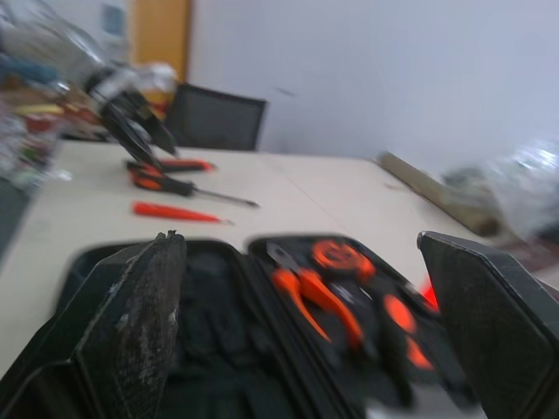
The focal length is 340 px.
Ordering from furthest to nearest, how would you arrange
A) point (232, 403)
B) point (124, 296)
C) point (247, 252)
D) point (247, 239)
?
point (247, 239)
point (247, 252)
point (232, 403)
point (124, 296)

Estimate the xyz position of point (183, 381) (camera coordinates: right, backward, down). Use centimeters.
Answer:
(-5.9, -21.0, 10.7)

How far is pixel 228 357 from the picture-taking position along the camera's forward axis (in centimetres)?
23.0

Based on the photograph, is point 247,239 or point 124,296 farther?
point 247,239

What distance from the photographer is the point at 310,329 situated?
256 millimetres

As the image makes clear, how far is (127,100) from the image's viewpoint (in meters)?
0.450

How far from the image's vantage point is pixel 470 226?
56.4 cm

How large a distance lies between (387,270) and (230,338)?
0.610 feet

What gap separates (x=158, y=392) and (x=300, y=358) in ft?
0.578

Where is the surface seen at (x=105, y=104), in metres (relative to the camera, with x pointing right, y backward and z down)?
(-0.221, -0.432, -0.133)

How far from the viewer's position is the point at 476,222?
1.831ft

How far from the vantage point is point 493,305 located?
2.61 inches

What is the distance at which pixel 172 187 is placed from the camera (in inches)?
19.51

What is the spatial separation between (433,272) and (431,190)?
2.080ft

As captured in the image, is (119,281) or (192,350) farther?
(192,350)

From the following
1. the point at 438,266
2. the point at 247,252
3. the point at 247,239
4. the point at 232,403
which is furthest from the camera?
the point at 247,239

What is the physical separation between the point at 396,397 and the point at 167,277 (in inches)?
7.79

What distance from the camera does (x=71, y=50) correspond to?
1.332 feet

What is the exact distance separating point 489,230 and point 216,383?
1.711ft

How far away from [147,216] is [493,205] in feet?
1.692

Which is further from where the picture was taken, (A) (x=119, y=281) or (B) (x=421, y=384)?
(B) (x=421, y=384)

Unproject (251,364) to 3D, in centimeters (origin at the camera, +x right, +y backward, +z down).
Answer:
(-1.9, -22.9, 10.4)

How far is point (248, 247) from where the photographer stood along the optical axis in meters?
0.348
